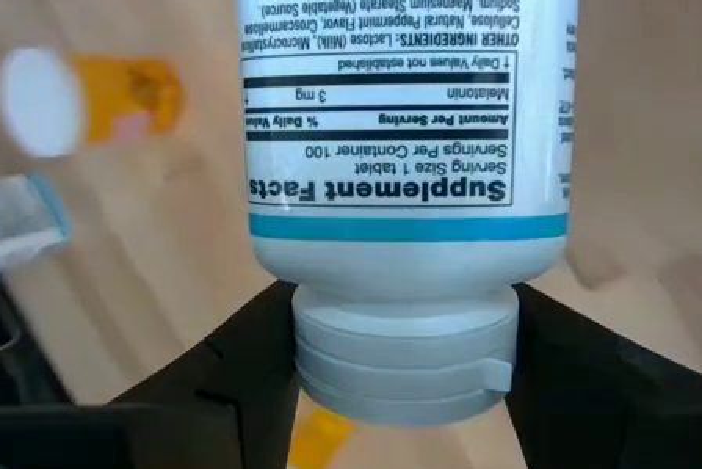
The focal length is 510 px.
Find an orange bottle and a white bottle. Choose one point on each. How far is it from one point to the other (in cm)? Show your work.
Orange bottle: pixel (97, 94), depth ≈ 21.4 cm
White bottle: pixel (401, 94), depth ≈ 6.9 cm
Gap in the image plane ≈ 12.1 cm
Depth gap = 21.4 - 6.9 = 14.5 cm
Total distance = √(gap in the image plane² + depth gap²) = √(12.1² + 14.5²) = 18.9 cm
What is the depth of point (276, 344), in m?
0.078
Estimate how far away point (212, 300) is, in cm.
28.6
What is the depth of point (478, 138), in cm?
7.0
